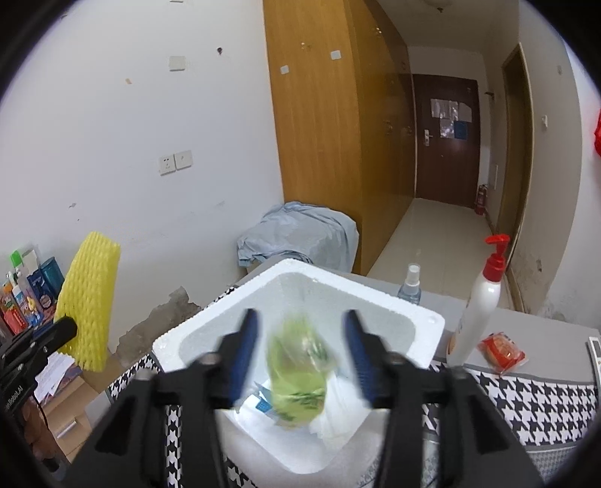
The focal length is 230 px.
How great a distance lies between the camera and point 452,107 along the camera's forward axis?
7.467 ft

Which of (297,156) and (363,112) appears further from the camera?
(297,156)

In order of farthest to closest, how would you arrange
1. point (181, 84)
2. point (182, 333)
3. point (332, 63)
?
1. point (332, 63)
2. point (181, 84)
3. point (182, 333)

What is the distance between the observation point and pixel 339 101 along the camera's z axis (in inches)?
41.70

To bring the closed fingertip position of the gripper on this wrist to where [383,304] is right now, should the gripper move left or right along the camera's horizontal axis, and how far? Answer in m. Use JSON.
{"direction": "right", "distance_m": 0.067}

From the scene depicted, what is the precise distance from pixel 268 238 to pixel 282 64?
1140mm

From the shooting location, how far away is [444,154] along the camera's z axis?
8.935 ft

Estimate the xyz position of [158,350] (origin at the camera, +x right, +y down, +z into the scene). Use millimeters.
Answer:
(-115, 77, 149)

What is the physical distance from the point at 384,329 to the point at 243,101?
139.1 cm

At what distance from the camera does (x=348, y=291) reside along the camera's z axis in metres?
0.200

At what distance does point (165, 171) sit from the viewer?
87.3cm

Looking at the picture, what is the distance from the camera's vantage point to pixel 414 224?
2.454 m

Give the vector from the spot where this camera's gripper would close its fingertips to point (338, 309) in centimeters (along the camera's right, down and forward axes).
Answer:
(3.5, 1.5, 8.7)

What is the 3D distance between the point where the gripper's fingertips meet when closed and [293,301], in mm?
123

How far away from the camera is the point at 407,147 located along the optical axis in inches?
92.86

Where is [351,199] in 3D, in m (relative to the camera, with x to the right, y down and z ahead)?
(0.305, -0.338, 1.336)

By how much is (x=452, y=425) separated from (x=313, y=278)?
0.187 metres

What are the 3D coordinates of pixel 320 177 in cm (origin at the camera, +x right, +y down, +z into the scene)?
(12.2, -48.9, 138.4)

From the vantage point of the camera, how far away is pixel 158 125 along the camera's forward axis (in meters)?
0.764

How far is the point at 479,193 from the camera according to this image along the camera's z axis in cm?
252.6

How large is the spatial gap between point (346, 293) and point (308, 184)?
1352mm

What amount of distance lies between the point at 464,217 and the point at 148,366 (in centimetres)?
345.4

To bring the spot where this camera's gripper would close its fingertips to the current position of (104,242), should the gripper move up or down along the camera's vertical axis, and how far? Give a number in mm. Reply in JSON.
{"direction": "up", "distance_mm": 46}

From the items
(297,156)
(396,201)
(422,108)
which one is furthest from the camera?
(422,108)

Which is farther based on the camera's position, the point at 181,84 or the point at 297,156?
the point at 297,156

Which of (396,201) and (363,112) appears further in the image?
(396,201)

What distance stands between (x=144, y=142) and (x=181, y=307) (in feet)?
2.787
